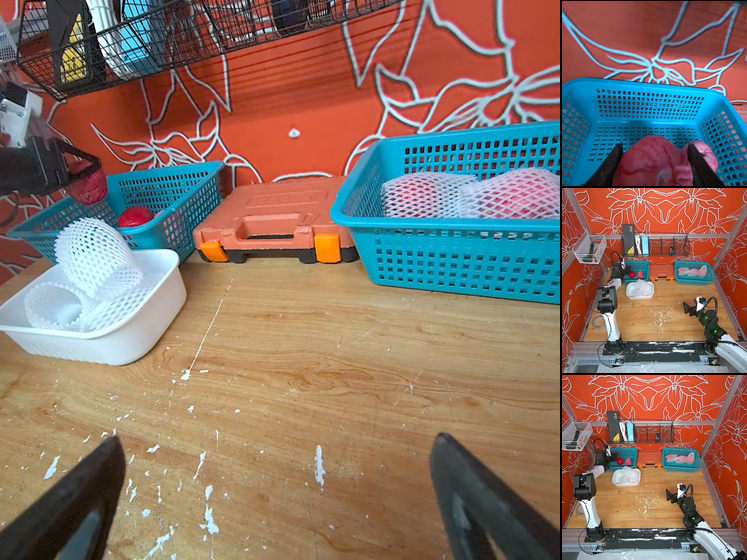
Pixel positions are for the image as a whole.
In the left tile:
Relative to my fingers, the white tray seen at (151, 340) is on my left.
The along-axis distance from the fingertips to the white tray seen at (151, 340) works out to 25.1 cm.
